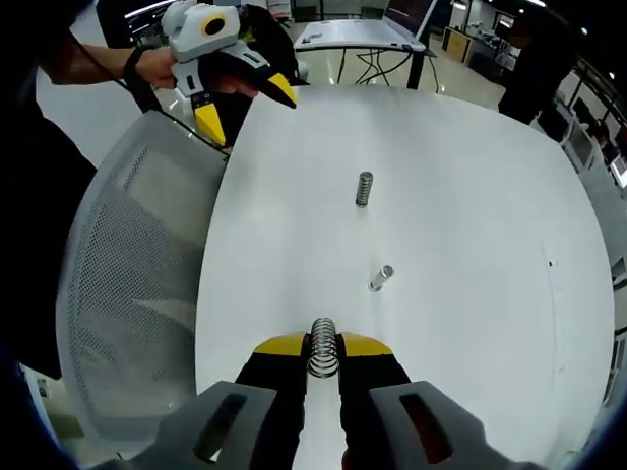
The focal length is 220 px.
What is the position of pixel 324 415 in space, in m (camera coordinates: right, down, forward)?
(0.011, 0.195, 0.171)

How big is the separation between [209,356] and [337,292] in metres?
0.175

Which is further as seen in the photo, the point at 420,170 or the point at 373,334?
the point at 420,170

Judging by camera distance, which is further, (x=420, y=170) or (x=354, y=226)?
(x=420, y=170)

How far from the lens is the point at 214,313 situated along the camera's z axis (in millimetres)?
230

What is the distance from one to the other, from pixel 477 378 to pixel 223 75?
49.1 centimetres

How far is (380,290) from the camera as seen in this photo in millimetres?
229

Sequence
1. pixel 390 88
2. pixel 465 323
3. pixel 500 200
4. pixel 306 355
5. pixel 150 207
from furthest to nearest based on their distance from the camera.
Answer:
pixel 390 88 > pixel 500 200 > pixel 150 207 > pixel 465 323 > pixel 306 355

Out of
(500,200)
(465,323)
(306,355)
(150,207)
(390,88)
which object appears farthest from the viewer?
(390,88)

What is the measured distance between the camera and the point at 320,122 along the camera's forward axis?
1.196 feet

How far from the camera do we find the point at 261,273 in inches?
9.77

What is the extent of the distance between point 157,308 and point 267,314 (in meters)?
0.157

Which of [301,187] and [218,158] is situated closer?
[301,187]

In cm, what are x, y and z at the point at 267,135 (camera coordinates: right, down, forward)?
(-8.4, -18.3, 35.8)

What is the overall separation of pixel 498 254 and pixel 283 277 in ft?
1.017

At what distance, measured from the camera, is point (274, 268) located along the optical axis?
0.819 feet

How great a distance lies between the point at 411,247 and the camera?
0.248 metres

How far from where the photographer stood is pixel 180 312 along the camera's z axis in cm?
24.4

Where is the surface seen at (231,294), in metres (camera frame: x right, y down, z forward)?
(-0.100, 0.072, 0.239)

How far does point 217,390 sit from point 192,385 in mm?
259

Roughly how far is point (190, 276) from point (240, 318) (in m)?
0.114

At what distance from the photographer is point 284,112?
39.1 cm

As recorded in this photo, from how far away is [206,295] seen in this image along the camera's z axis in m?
0.240
